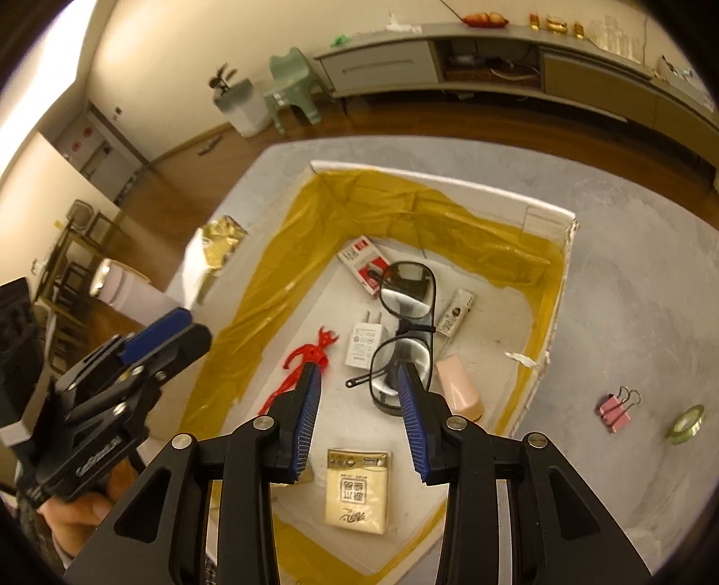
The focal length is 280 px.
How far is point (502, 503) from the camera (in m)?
0.158
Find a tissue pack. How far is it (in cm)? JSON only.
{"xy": [358, 491], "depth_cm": 18.2}
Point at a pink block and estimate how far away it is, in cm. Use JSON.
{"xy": [461, 389], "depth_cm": 17.9}
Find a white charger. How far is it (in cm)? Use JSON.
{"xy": [365, 345], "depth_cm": 24.3}
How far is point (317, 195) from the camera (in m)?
0.249
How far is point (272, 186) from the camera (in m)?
0.467
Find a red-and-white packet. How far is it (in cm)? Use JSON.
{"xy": [365, 266], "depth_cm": 28.8}
